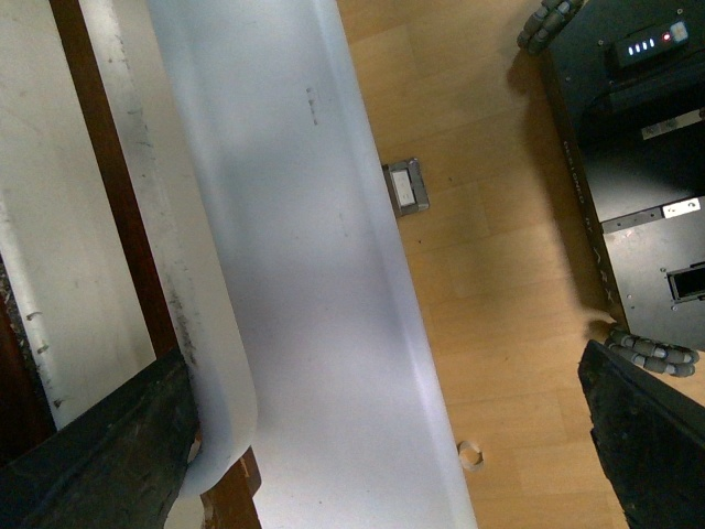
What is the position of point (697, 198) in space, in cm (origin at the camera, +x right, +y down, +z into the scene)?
(56.9, -11.8, 71.6)

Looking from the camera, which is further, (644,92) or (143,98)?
(644,92)

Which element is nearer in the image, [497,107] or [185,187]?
[185,187]

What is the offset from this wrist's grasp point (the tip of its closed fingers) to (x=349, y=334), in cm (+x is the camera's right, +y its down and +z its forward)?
(-1.2, 2.0, 16.6)

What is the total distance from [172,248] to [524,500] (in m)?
1.206

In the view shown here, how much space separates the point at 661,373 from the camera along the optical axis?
2.628ft

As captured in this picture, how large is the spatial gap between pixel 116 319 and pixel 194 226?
0.031 m

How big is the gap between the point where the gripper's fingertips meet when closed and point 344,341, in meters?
0.170

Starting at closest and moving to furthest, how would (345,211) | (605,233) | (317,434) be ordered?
(345,211), (317,434), (605,233)

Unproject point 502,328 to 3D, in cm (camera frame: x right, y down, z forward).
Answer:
(34.4, 13.3, 100.3)

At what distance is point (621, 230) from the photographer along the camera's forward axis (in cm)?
75.7

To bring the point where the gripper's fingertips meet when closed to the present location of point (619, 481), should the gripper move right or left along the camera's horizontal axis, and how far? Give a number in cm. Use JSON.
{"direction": "right", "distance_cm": 4.3}

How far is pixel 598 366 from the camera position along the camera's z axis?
9.3 centimetres

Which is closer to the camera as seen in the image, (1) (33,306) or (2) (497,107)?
(1) (33,306)

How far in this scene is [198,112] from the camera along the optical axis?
272 mm

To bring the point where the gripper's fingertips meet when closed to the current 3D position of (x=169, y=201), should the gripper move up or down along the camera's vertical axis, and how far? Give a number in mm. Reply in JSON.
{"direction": "up", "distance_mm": 32}

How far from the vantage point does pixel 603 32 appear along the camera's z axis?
2.393 ft

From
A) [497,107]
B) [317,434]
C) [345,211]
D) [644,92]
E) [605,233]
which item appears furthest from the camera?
[497,107]

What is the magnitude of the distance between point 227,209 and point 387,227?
0.102 meters

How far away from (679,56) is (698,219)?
0.260m

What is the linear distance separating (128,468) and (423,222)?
37.97 inches

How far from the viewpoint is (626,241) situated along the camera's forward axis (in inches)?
29.82

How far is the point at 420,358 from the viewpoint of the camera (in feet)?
0.860

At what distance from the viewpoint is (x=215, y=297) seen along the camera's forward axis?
9.4 cm

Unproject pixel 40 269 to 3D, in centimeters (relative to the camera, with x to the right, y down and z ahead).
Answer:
(-6.0, 0.0, 8.4)

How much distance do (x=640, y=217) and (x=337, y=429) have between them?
2.329ft

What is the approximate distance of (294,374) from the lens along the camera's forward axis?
0.282 m
